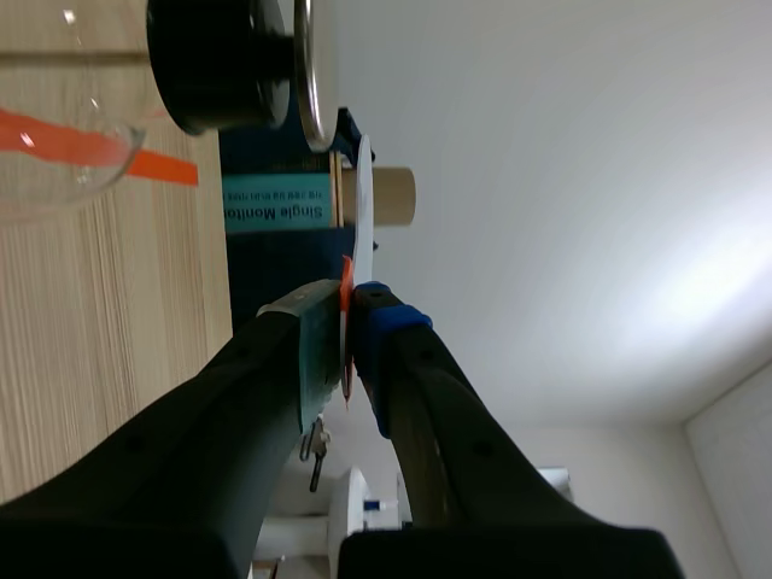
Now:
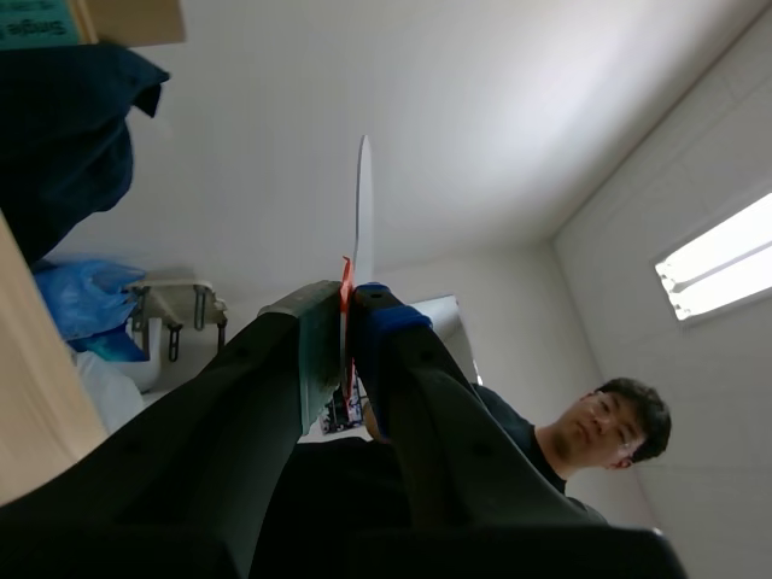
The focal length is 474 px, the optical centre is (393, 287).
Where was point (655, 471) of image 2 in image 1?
out of view
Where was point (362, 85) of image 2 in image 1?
[516, 254]
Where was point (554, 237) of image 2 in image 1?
[687, 421]
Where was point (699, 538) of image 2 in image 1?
out of view
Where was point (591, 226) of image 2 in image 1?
[738, 418]
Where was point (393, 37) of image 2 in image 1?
[556, 218]
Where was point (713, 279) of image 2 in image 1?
out of view
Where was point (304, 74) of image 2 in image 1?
[464, 240]
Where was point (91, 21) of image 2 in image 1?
[342, 207]
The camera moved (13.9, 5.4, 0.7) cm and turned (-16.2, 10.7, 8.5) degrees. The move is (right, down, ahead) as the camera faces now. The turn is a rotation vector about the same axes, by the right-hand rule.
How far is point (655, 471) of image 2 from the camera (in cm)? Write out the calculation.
Match in image 1: out of view, so can't triangulate
Estimated depth ≈ 219.3 cm
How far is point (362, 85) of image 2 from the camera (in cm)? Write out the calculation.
Match in image 1: (516, 254)
Lens distortion: small
Without the rotation = (516, 254) rotated by (16.2, -10.7, -8.5) degrees = (413, 104)
Parallax in x = 413 - 362 = 51 px
Pixels from centre = 413 - 393 = 20 px
Depth = (focal length × move right - pixels from centre × move ahead) / parallax = (474 × 13.9 - 20 × 0.7) / 51 = (6588.6 - 14) / 51 = 6574.6 / 51 = 128.9 cm
